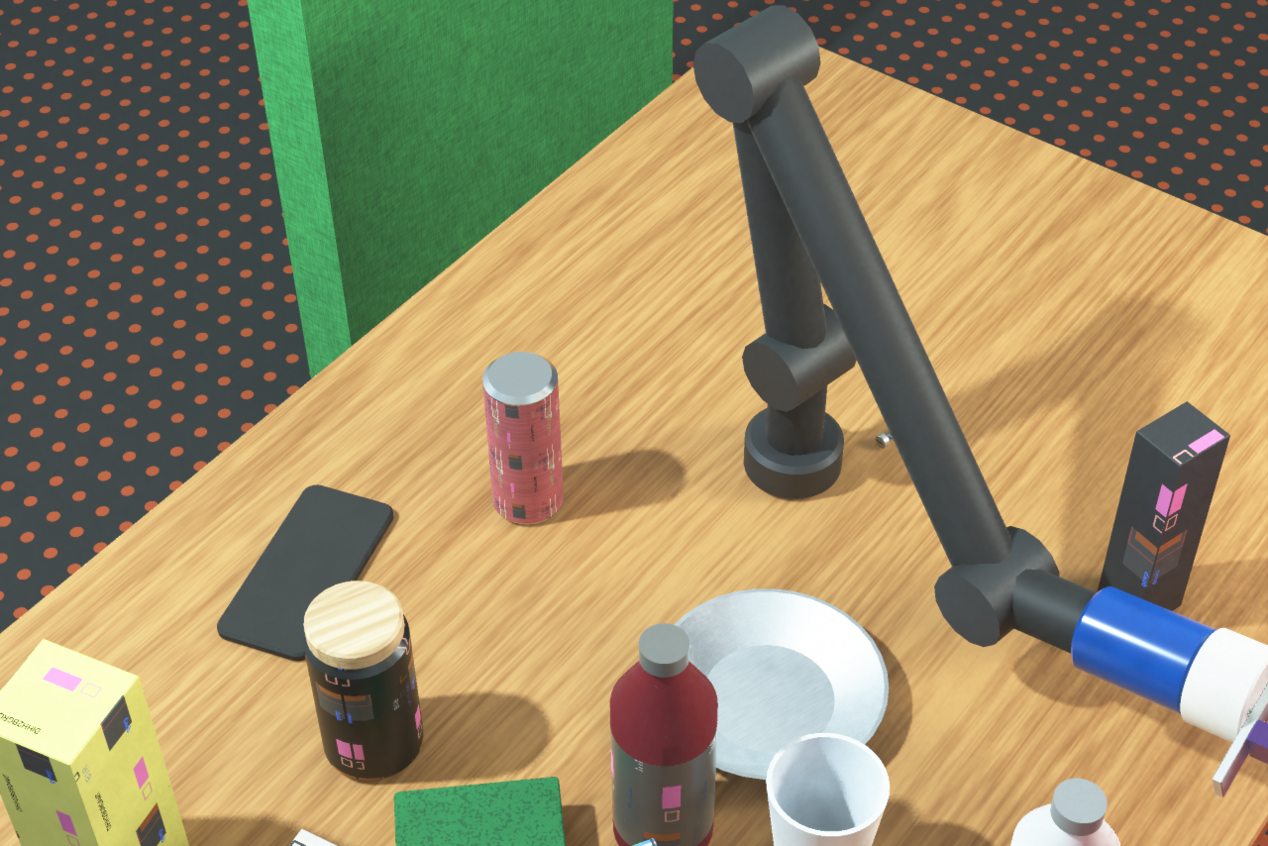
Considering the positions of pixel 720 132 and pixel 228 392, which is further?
pixel 228 392

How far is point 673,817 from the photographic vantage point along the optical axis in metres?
1.279

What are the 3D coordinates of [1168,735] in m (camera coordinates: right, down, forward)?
(0.361, 0.211, 1.390)

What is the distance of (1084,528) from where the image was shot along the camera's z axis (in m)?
1.519

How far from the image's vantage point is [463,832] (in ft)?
4.267

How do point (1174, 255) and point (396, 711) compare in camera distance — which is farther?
point (1174, 255)

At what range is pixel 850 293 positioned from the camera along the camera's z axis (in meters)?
1.336

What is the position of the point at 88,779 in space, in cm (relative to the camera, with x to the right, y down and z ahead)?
(-31.1, 20.3, 117.2)

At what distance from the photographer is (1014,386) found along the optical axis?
1.622 m

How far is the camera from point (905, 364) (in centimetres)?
133.7

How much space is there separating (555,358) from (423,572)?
0.240 metres

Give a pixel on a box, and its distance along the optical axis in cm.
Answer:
(1164, 506), 135.3 cm

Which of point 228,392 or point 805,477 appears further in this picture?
point 228,392

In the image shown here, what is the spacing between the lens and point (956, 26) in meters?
3.529

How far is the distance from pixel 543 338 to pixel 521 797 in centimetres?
46.4

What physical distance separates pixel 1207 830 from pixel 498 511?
54.7 cm

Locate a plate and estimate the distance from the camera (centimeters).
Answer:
(784, 673), 142.4 centimeters

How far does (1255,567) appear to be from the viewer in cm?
149.2

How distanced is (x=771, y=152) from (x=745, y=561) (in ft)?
1.054
